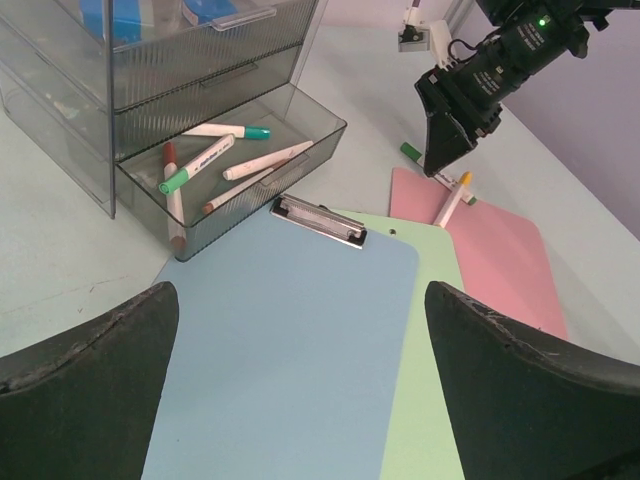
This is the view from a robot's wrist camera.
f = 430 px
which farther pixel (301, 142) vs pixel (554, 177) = pixel (554, 177)
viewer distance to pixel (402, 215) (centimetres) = 50.4
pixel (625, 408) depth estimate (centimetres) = 5.8
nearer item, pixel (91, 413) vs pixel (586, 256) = pixel (91, 413)
